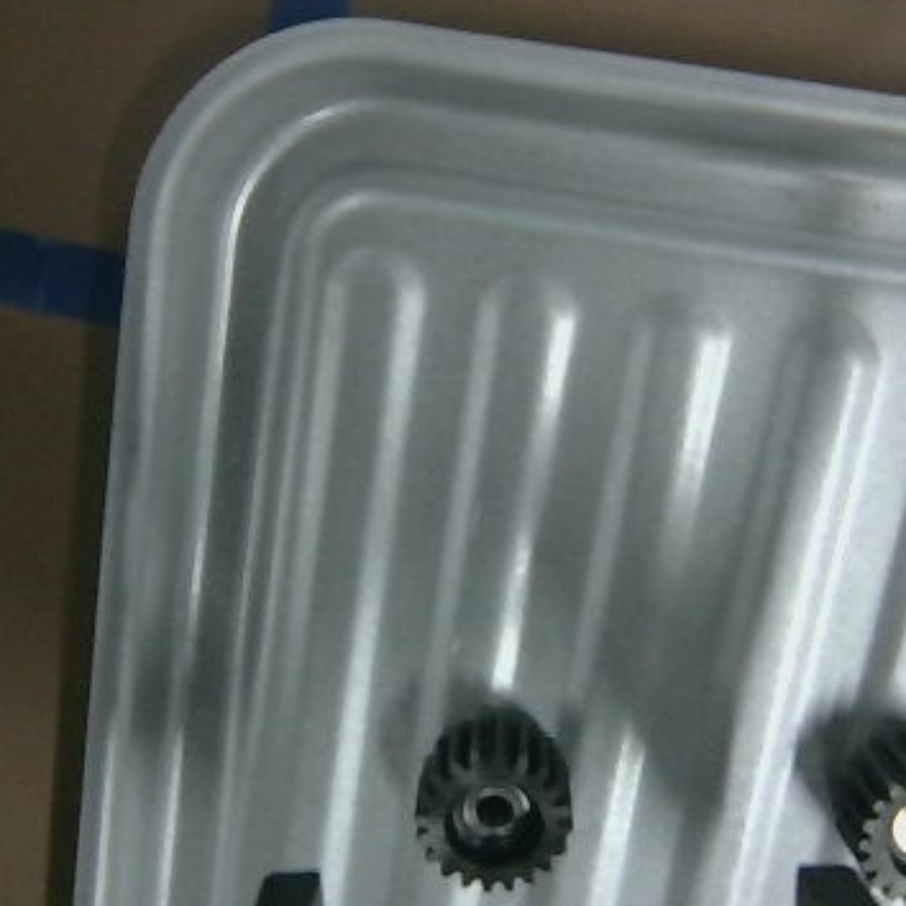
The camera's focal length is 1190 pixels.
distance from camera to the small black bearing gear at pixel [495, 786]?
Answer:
15.9 cm.
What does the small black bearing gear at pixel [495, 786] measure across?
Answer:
Around 2.1 cm across.
